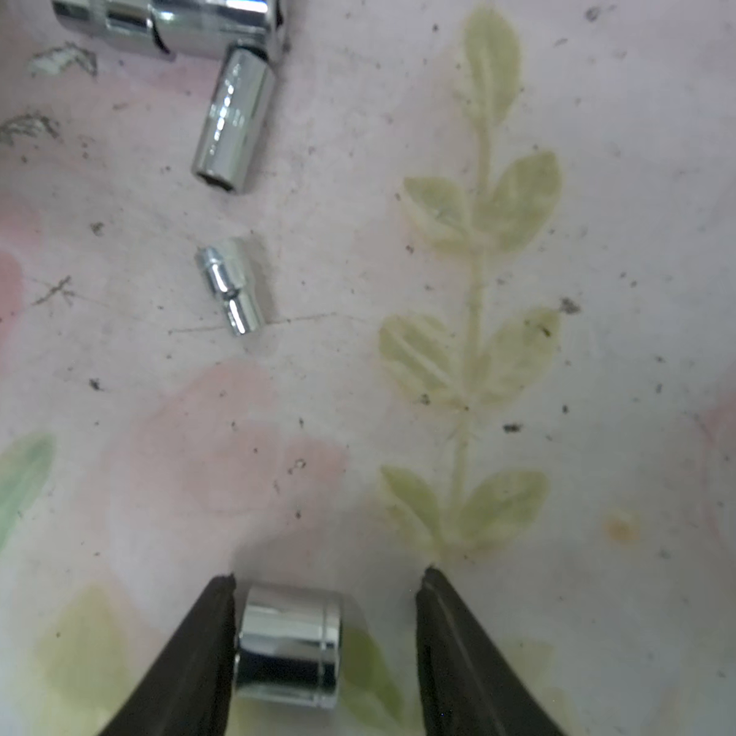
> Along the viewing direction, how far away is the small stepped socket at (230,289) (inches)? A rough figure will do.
About 4in
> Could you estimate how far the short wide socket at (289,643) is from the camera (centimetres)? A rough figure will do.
About 9cm
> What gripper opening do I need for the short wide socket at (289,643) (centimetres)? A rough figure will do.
About 2cm
